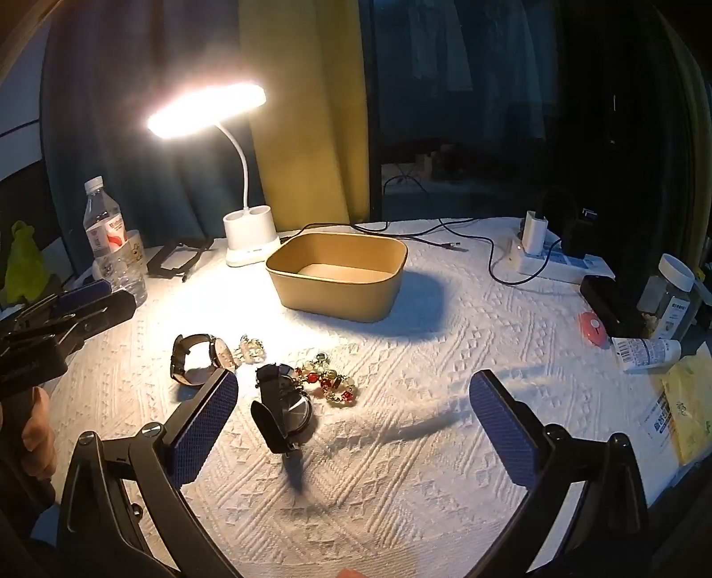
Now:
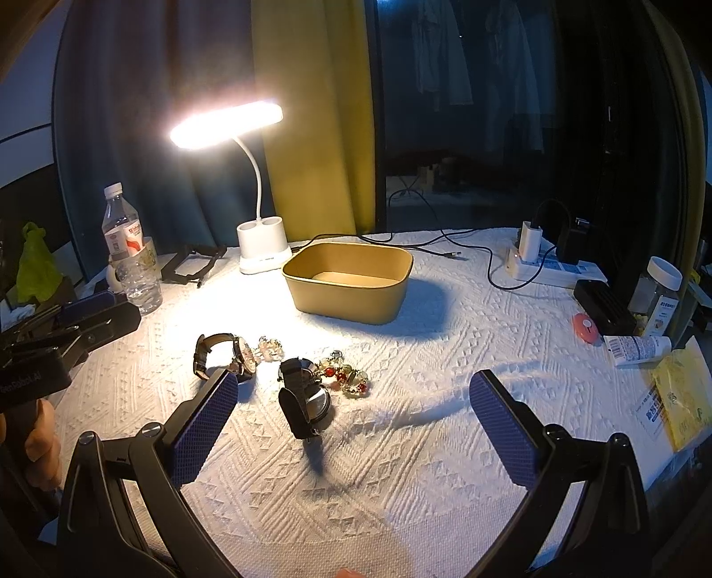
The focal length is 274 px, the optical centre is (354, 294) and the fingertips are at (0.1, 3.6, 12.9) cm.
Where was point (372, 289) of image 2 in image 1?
[361, 284]
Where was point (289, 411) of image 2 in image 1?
[262, 424]
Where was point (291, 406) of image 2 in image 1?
[264, 419]
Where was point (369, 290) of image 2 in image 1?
[358, 285]
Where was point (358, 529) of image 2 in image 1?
[338, 553]
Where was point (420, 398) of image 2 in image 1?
[412, 409]
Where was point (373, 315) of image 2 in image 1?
[363, 313]
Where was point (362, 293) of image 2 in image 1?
[351, 288]
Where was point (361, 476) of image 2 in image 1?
[343, 496]
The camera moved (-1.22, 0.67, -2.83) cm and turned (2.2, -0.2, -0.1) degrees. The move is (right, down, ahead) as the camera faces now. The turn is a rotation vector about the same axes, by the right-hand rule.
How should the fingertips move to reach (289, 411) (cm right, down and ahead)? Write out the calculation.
Match in image 1: (262, 424)
Lens distortion: too large to triangulate
Depth by eye ≈ 18.7 cm
Right of the camera ≈ -4.9 cm
Down from the camera ≈ 8.7 cm
Offset = (right, down, depth) - fingertips = (-4.9, 8.7, 18.7) - (0.1, 3.6, 12.9) = (-5.0, 5.1, 5.8) cm
Between the fingers? no
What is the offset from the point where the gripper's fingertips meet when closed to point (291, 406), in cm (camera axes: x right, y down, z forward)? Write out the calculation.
Match in image 1: (264, 419)
Lens distortion: too large to triangulate
Depth by eye ≈ 18.7 cm
Right of the camera ≈ -4.7 cm
Down from the camera ≈ 8.3 cm
Offset = (right, down, depth) - fingertips = (-4.7, 8.3, 18.7) - (0.1, 3.6, 12.9) = (-4.8, 4.7, 5.8) cm
Between the fingers? no
